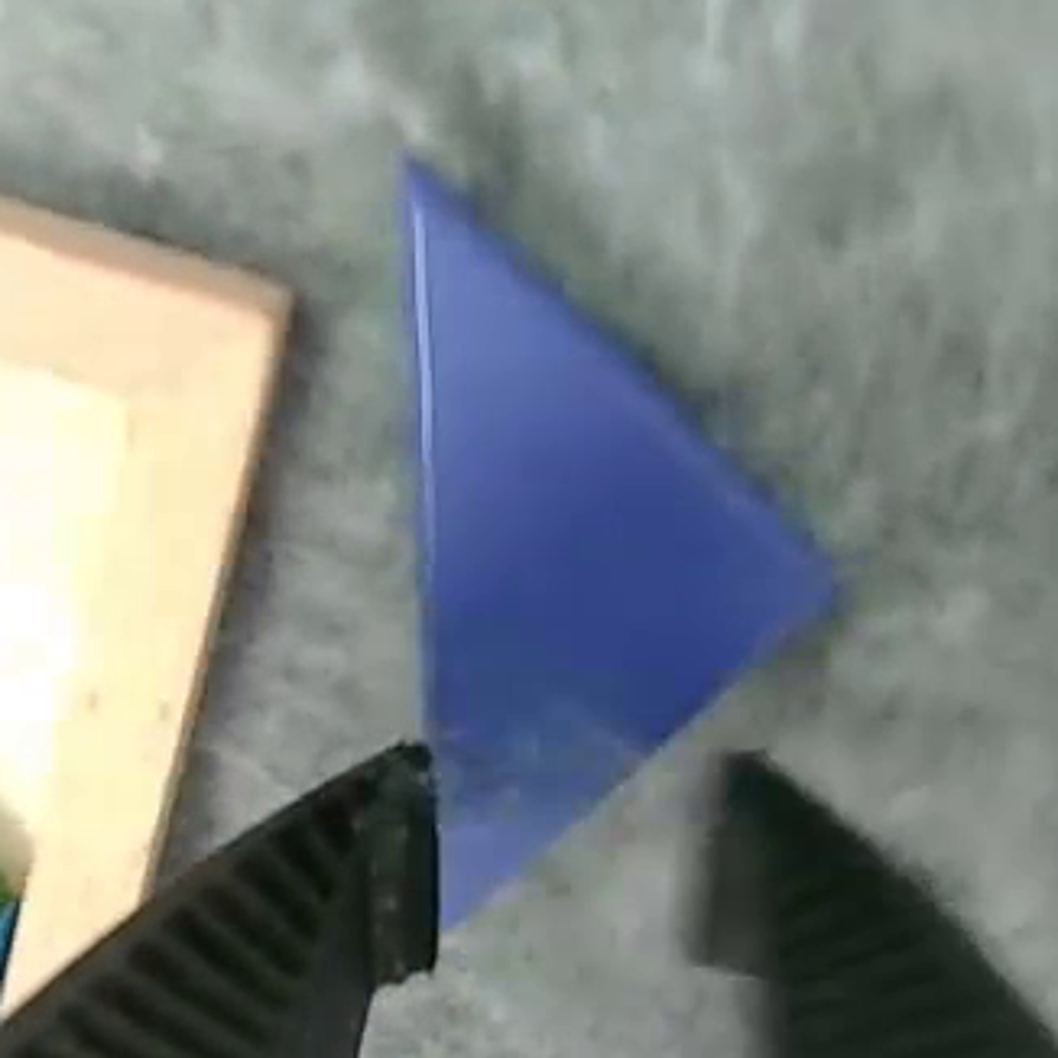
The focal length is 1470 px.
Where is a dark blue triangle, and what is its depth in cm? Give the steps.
Location: (566, 550)
Edge pixels: (420, 559), (825, 556)
Apparent size = √((825 - 420)² + (559 - 556)²) = 405 px
True size ≈ 3.4 cm
Depth = focal length · true size / apparent size = 1470 · 3.4 / 405 = 12.3 cm
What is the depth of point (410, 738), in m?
0.141
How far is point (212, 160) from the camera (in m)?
0.121
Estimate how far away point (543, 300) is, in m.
0.116
